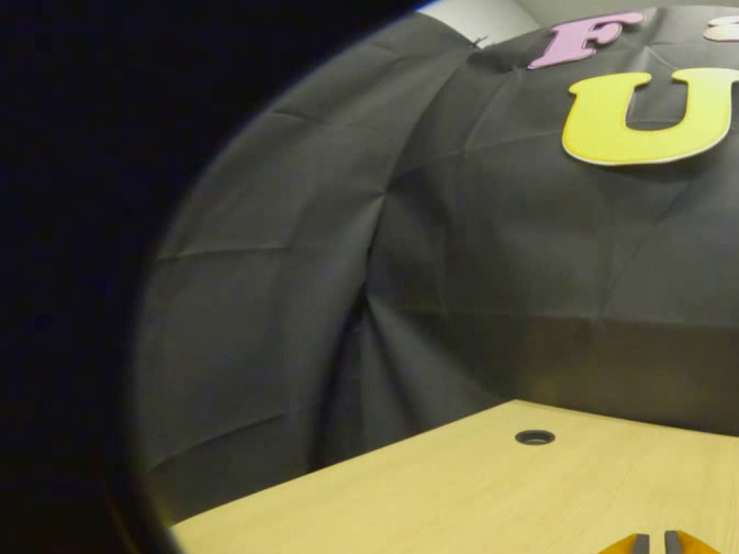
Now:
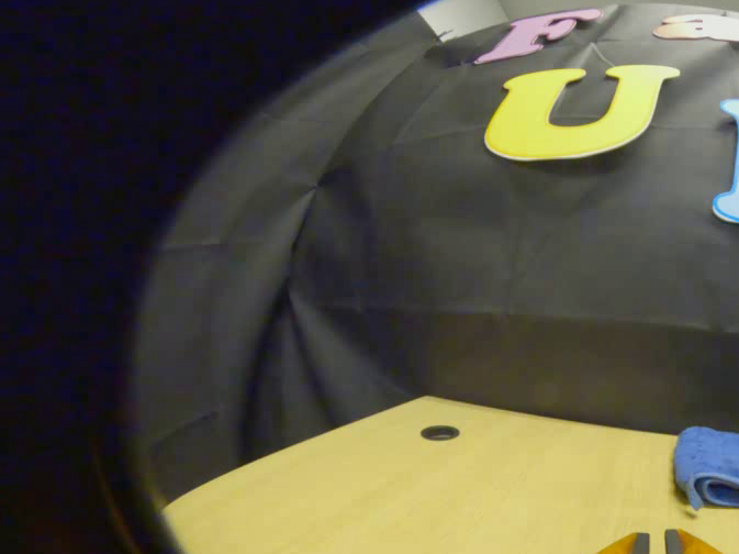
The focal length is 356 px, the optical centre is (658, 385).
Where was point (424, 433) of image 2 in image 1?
[518, 438]
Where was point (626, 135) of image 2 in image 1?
[709, 139]
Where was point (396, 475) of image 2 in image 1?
[491, 479]
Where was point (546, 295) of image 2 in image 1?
[642, 300]
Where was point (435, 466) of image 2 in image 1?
[531, 471]
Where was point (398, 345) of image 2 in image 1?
[486, 350]
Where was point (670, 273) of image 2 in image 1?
out of view
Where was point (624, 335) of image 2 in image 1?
[722, 341]
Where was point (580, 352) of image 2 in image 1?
[678, 357]
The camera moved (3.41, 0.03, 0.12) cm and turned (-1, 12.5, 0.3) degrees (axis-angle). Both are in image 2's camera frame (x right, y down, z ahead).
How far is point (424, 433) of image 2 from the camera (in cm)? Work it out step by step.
In image 1: (518, 438)
Lens distortion: too large to triangulate
Depth ≈ 44.1 cm
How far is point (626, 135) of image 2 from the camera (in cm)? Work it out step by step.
In image 1: (709, 139)
Lens distortion: too large to triangulate
Depth ≈ 45.1 cm
